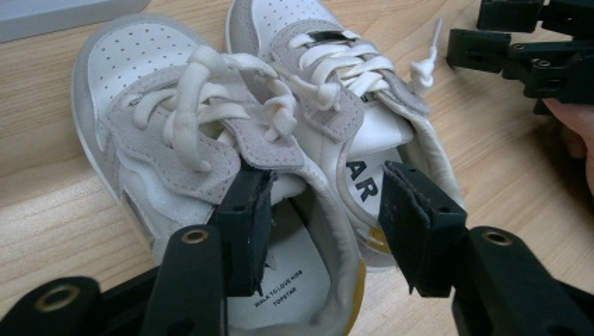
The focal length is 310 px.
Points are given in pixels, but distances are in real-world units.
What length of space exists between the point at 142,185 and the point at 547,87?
21.6 centimetres

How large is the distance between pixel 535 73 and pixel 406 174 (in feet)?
0.46

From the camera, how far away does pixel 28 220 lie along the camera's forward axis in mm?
128

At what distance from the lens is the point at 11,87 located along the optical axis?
140 mm

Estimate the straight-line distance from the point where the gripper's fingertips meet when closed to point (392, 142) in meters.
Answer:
0.04

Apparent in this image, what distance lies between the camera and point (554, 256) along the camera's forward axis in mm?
205

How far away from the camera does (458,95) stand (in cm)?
22.0

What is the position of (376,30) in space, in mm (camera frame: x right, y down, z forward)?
(56, -98, 214)

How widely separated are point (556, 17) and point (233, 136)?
9.87 inches

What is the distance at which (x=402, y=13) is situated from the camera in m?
0.23

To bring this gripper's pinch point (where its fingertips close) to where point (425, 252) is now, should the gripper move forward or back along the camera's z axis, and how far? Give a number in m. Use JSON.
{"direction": "back", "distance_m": 0.041}

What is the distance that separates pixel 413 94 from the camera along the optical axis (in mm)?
126

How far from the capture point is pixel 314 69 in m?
0.10

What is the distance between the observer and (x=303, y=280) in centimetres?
12.0

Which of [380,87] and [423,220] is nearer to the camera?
[423,220]

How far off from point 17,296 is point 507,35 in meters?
0.29

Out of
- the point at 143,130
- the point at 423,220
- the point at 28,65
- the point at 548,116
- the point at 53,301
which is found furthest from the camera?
the point at 548,116

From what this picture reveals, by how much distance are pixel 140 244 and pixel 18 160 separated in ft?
0.21

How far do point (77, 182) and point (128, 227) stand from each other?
30 mm

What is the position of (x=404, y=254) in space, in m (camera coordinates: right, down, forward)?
(0.030, 0.024, 0.084)

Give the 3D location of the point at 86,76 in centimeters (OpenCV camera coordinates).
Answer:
(-8.0, -3.5, 11.5)

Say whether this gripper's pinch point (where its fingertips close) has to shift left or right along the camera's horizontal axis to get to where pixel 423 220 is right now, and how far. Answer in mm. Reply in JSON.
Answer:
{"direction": "right", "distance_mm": 21}

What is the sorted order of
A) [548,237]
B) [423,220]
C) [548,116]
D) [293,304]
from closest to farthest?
1. [423,220]
2. [293,304]
3. [548,237]
4. [548,116]

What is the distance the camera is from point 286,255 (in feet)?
0.38

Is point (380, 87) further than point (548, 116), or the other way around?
point (548, 116)

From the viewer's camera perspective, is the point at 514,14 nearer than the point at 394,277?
No

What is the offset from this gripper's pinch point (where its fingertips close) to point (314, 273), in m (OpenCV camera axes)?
(-0.003, 0.033, 0.003)
